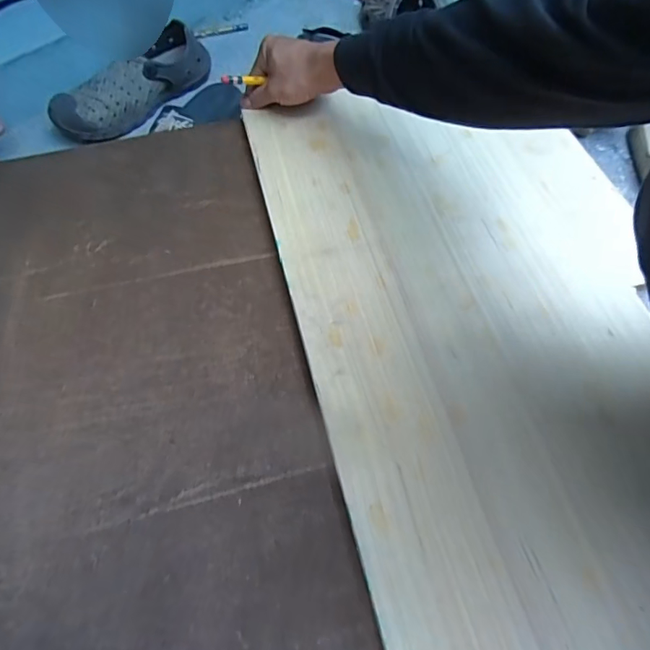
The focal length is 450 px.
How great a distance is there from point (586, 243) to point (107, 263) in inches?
20.06

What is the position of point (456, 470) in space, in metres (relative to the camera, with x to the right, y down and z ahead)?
(0.109, 0.120, 0.369)

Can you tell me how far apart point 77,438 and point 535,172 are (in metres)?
0.55

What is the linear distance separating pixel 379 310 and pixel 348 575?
0.23m

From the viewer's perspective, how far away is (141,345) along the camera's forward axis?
43.8 centimetres

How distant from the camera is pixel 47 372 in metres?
0.42

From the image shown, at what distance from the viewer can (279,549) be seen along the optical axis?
353 millimetres

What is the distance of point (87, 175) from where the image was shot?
1.816 feet

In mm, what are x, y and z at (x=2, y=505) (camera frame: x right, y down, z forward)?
(-264, 148, 367)

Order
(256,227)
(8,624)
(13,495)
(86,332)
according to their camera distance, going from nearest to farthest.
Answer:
1. (8,624)
2. (13,495)
3. (86,332)
4. (256,227)

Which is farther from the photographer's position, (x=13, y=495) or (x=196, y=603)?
(x=13, y=495)

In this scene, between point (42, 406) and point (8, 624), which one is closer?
point (8, 624)

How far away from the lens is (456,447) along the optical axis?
378mm

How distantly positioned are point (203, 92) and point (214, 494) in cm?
63.6

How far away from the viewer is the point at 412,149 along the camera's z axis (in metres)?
0.55

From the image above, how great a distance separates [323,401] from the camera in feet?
1.29

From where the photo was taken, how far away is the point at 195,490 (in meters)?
0.37

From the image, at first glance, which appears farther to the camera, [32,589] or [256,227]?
[256,227]

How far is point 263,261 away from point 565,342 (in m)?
0.31

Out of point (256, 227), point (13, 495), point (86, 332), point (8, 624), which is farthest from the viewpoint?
point (256, 227)

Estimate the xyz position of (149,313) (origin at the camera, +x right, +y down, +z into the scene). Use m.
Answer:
(-0.178, -0.011, 0.454)

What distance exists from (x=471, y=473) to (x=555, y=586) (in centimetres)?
9.4

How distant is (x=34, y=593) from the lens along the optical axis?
1.111 ft
